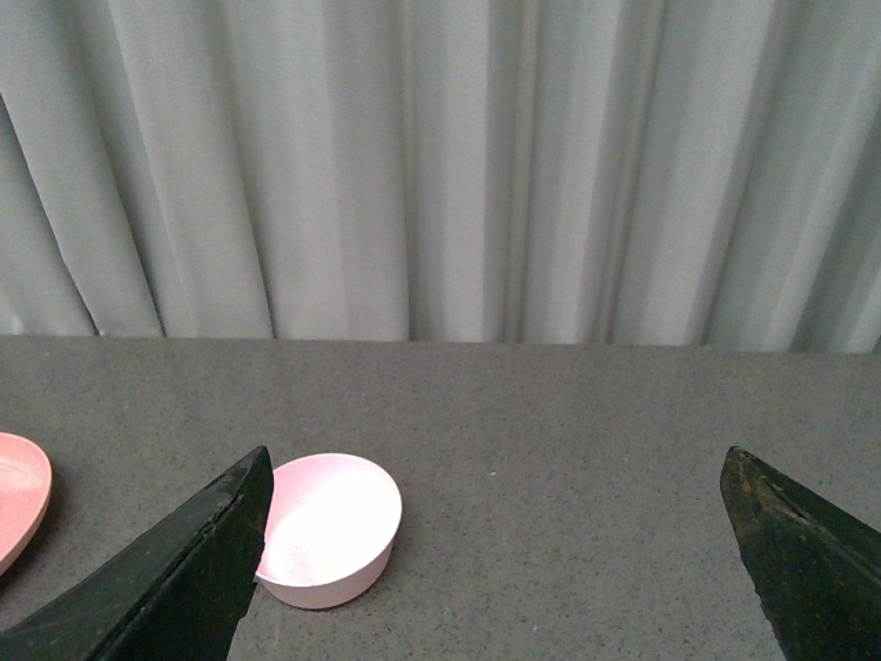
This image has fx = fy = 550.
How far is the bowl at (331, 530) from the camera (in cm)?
42.0
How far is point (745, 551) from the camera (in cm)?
9.2
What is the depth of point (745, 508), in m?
0.09
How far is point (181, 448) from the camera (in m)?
0.53
